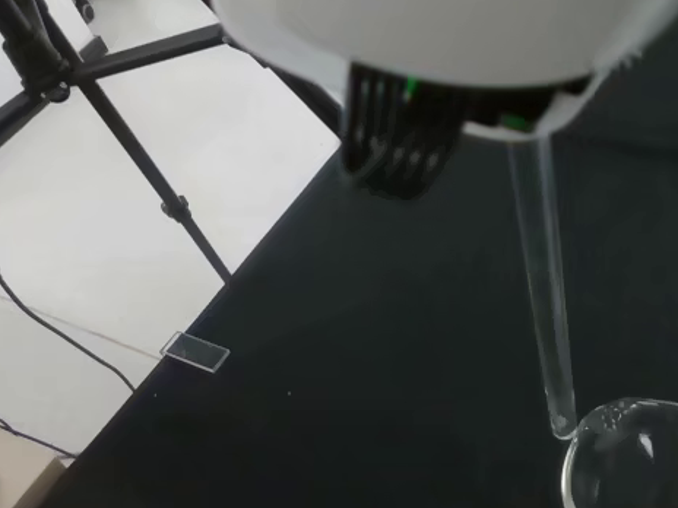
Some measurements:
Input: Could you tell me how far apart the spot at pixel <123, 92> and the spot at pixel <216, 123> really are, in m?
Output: 0.367
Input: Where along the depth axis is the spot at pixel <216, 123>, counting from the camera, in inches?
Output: 82.6
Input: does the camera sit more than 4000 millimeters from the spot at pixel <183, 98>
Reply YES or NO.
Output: NO
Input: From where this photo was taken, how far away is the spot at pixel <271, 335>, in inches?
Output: 21.6
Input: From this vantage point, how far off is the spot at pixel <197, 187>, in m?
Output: 1.942
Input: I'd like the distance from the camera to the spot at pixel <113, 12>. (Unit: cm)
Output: 276.0
